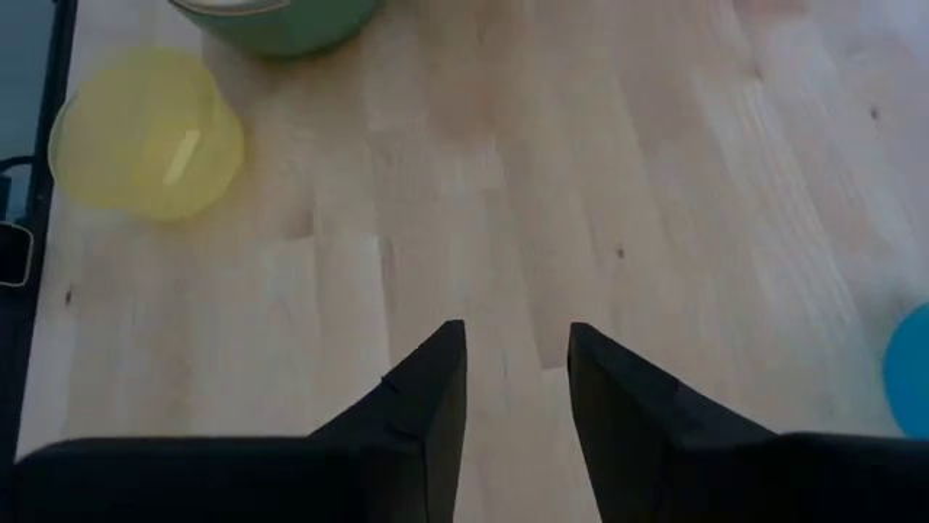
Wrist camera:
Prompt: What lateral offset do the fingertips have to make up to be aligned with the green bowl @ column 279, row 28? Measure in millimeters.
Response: Estimate: 130 mm left.

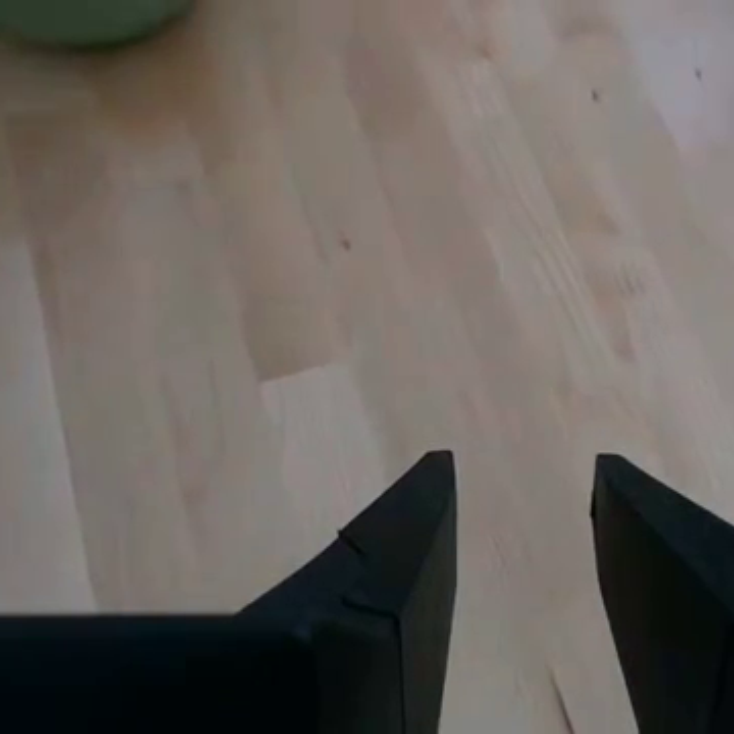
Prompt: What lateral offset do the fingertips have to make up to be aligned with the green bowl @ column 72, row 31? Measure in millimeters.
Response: Estimate: 198 mm left.

